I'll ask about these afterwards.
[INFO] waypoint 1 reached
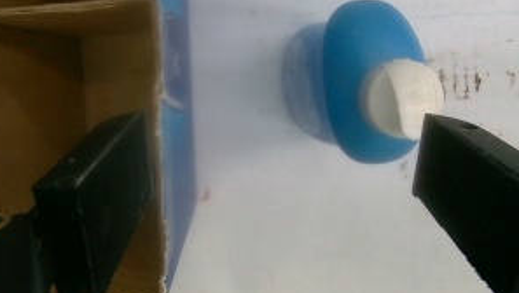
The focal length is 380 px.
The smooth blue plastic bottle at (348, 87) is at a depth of 17.5 cm.
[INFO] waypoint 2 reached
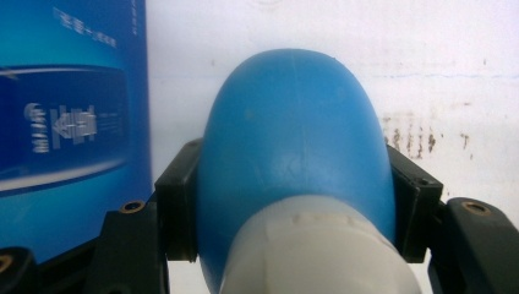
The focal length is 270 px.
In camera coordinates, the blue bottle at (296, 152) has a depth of 7.3 cm.
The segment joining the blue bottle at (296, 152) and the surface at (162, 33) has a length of 20.9 cm.
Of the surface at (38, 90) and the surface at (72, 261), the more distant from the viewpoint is the surface at (38, 90).
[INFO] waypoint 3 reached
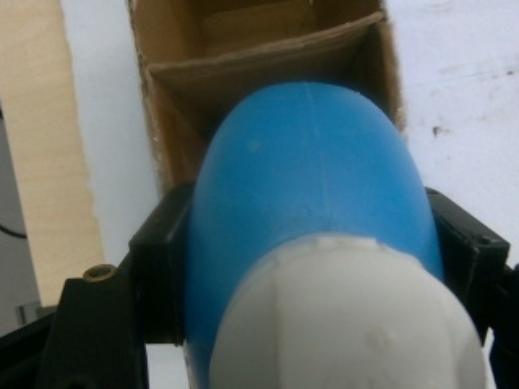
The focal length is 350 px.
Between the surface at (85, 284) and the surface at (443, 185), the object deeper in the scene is the surface at (443, 185).
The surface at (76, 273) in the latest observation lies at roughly 32.6 cm from the camera.
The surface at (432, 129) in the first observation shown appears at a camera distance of 9.9 cm.
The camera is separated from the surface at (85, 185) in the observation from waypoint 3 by 32.2 cm.
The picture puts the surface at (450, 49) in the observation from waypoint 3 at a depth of 28.9 cm.
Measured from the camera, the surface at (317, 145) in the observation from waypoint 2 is 7.4 cm away.
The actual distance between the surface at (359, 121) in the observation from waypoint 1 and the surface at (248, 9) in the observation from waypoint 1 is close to 19.6 cm.
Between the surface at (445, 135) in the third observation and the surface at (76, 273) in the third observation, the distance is 34.9 cm.
